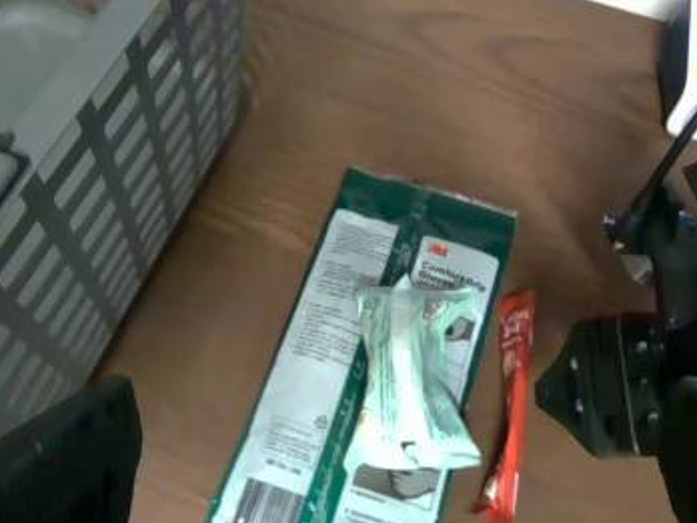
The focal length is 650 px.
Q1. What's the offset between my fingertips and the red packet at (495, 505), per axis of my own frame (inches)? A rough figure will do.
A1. right: 3 inches; down: 12 inches; forward: 8 inches

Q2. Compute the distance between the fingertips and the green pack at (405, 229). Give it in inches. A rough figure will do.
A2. 16 inches

